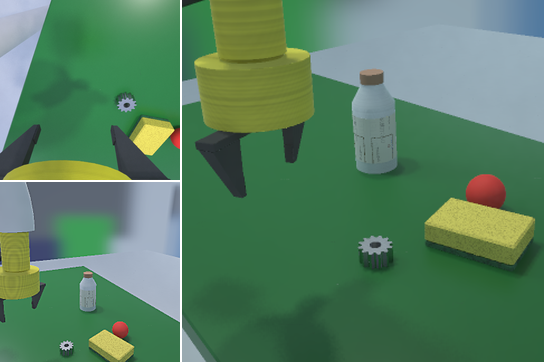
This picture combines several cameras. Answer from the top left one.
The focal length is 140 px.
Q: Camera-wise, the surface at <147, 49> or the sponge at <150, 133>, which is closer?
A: The surface at <147, 49>
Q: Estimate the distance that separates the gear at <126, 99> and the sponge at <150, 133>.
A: 93 mm
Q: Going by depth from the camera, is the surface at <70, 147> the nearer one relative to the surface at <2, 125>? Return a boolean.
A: True
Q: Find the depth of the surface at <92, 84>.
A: 241 mm
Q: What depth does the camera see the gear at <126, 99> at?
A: 236 mm
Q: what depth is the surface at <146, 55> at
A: 209 mm
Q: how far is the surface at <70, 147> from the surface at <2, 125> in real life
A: 1733 mm
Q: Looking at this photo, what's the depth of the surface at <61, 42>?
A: 201 mm
